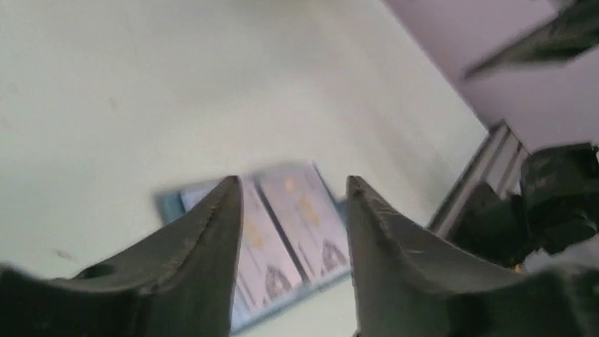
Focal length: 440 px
### How far am I from the whitish credit card at x=290, y=184, measured at the fingertips in centimetres?
21.3

